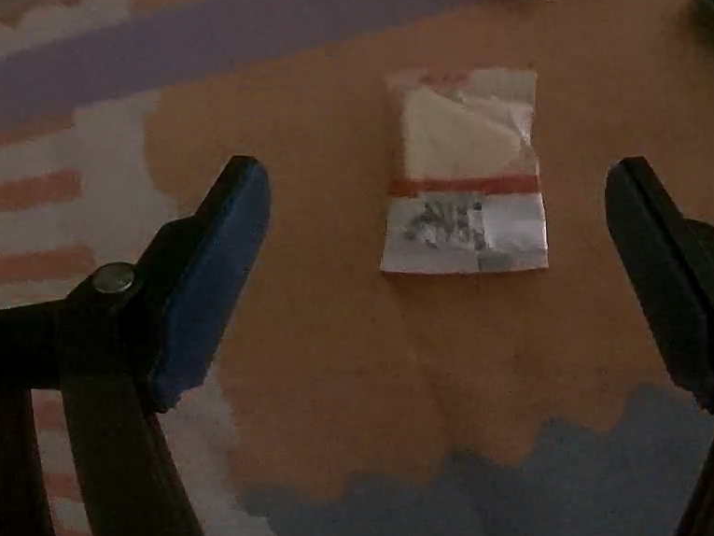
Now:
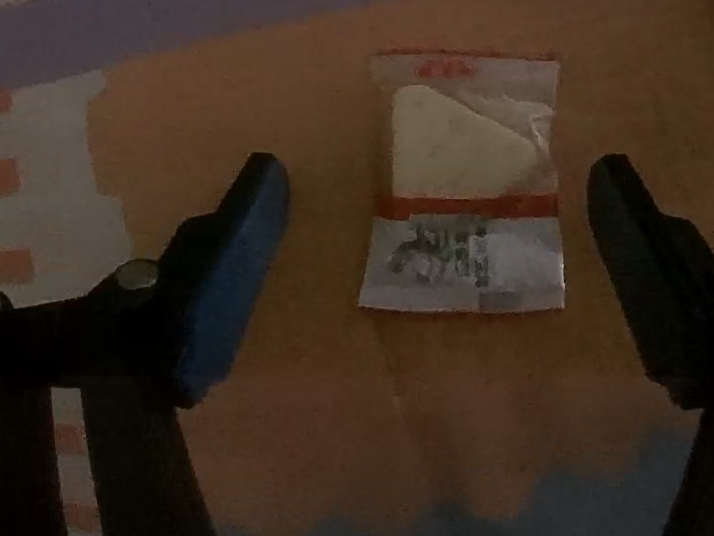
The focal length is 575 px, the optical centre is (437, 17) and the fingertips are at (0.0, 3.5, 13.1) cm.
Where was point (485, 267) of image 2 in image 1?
[482, 234]
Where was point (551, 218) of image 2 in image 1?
[534, 194]
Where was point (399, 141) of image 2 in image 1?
[410, 136]
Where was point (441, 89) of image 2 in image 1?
[442, 93]
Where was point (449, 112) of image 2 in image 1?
[449, 111]
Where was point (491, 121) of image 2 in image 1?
[483, 118]
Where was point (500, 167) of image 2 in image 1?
[492, 154]
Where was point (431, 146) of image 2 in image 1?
[435, 139]
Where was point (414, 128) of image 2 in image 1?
[421, 125]
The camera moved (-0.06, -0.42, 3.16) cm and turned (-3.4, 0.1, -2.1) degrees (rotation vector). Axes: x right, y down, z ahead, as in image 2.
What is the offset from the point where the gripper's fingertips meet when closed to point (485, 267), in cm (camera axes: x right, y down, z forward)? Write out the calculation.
Match in image 1: (482, 234)
Lens distortion: large, but it has little effect on this depth
Without the rotation = (482, 234) rotated by (3.4, -0.1, 2.1) degrees = (473, 197)
Shift in y = 197 - 267 = -70 px
Pixels from centre = 197 - 17 = 180 px
Depth = (focal length * move down - pixels from centre * move ahead) / shift = (575 * (-0.42) - 180 * 3.16) / (-70) = (-241.5 - 568.8) / (-70) = -810.3 / (-70) = 11.6 cm
Right of the camera ~ 1.0 cm
Down from the camera ~ 5.4 cm
Offset = (right, down, depth) - fingertips = (1.0, 5.4, 11.6) - (0.0, 3.5, 13.1) = (1.0, 1.9, -1.5) cm
If I closed now, would that point be between the fingertips? maybe
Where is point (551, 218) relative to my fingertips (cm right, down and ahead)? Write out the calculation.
Match in image 1: (534, 194)
Lens distortion: small
Without the rotation = (534, 194) rotated by (3.4, -0.1, 2.1) degrees = (526, 161)
Shift in y = 161 - 218 = -57 px
Pixels from centre = 161 - 17 = 144 px
Depth = (focal length * move down - pixels from centre * move ahead) / shift = (575 * (-0.42) - 144 * 3.16) / (-57) = (-241.5 - 455.04) / (-57) = -696.54 / (-57) = 12.2 cm
Right of the camera ~ 2.6 cm
Down from the camera ~ 4.5 cm
Offset = (right, down, depth) - fingertips = (2.6, 4.5, 12.2) - (0.0, 3.5, 13.1) = (2.6, 1.0, -0.9) cm
If I closed now, would that point be between the fingertips? maybe
